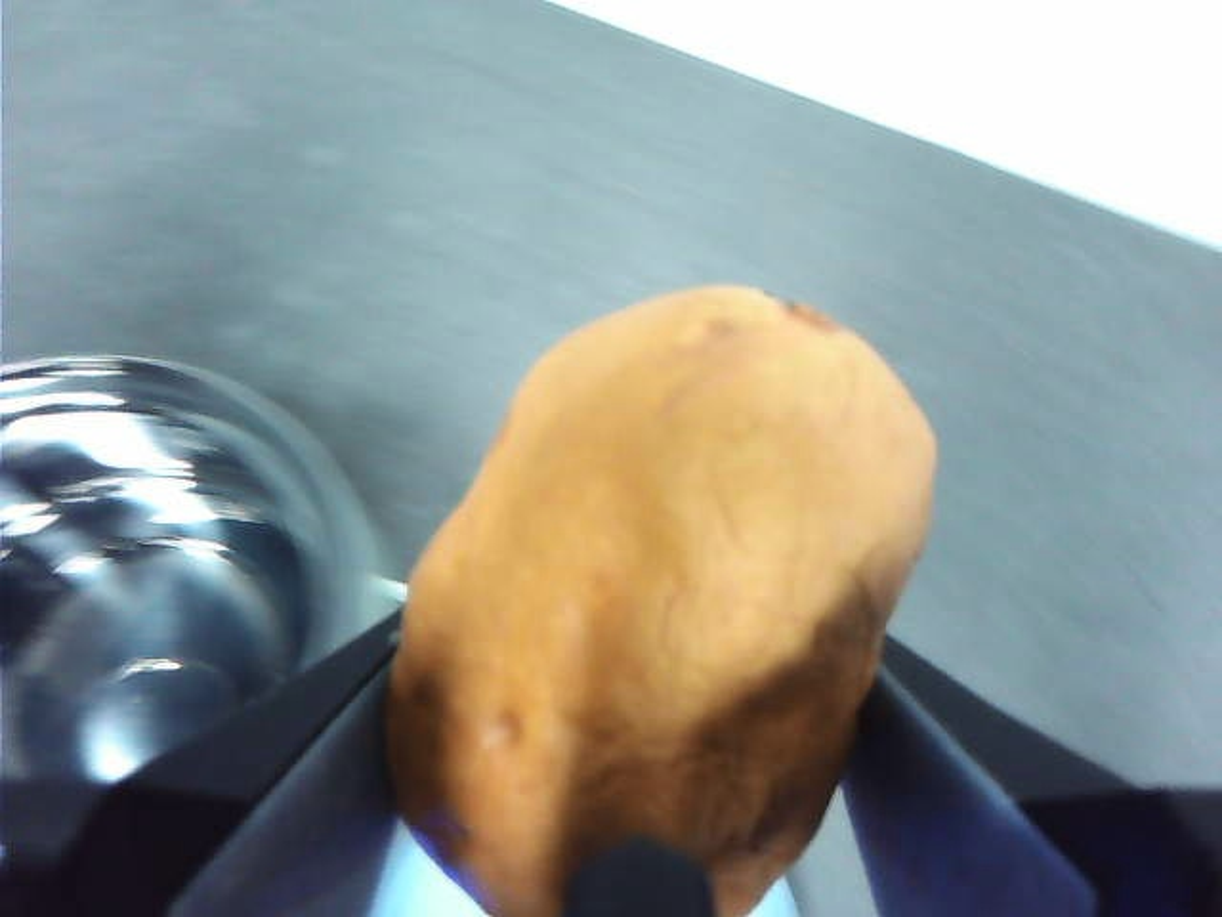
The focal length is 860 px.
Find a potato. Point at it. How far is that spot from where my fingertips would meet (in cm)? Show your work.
Where the fingertips would meet: pixel (625, 621), depth ≈ 13.4 cm
Potato: pixel (659, 602), depth ≈ 7.9 cm
Forward = object depth - fingertip depth = 7.9 - 13.4 = -5.5 cm
Right of the fingertips ≈ 0.3 cm
Down from the fingertips ≈ -1.2 cm
Straight-line distance = √(forward² + right² + down²) = √((-5.5)² + 0.3² + (-1.2)²) = 5.6 cm
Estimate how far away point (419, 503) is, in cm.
49.3
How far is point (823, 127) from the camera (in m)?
0.628
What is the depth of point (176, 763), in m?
0.082
